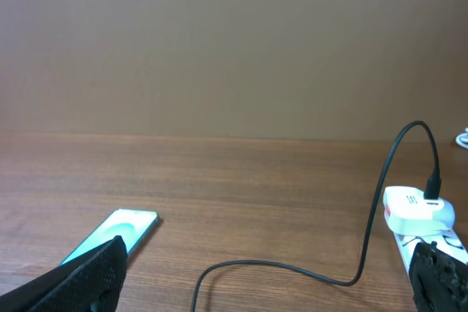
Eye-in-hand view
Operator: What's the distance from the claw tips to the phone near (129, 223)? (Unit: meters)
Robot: Approx. 0.345 m.
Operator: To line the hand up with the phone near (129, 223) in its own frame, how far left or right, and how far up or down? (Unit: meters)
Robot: Left by 0.183 m, then down by 0.178 m.
